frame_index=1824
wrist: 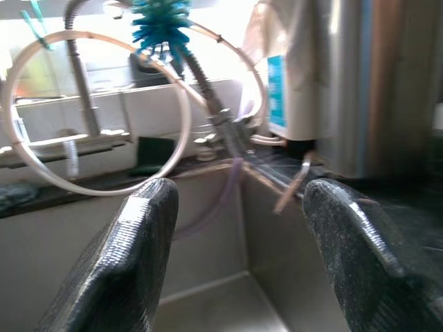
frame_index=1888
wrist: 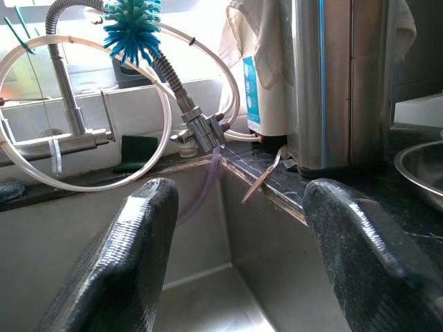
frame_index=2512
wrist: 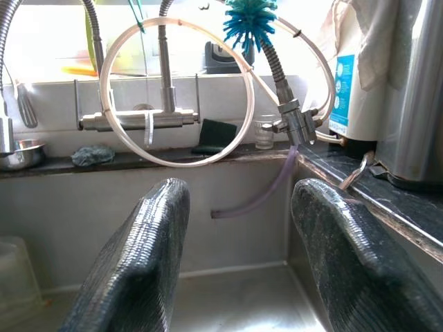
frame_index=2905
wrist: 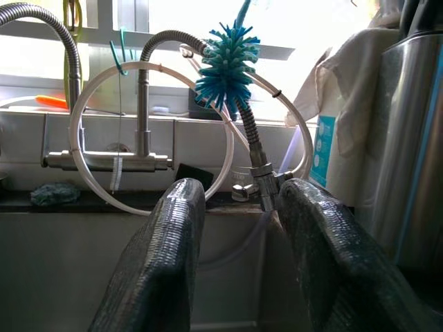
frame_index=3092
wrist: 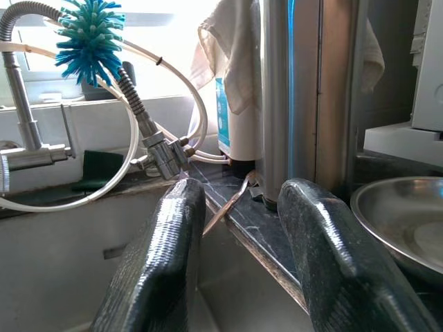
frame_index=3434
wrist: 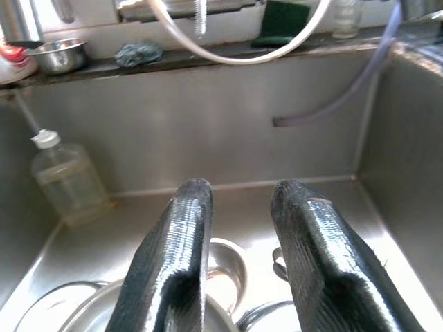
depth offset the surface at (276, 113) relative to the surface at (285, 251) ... 0.33 metres.
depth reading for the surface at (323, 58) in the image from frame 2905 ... 0.39 metres.
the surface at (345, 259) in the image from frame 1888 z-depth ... 0.07 metres.
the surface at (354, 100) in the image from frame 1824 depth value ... 0.28 metres.
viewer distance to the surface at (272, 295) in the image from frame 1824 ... 0.43 metres.
